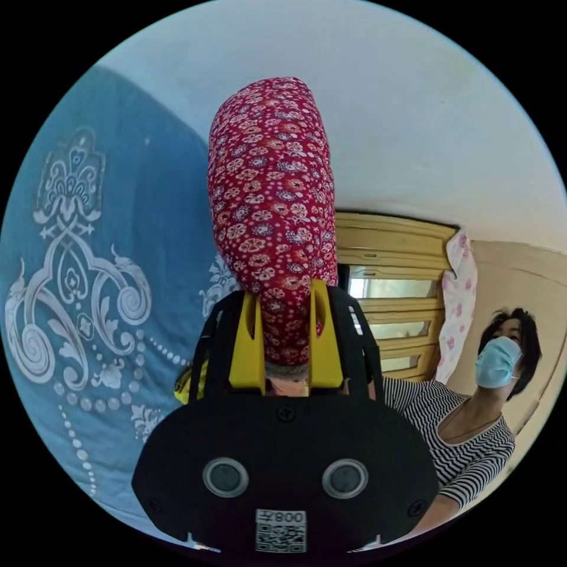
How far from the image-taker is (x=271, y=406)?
0.049 metres
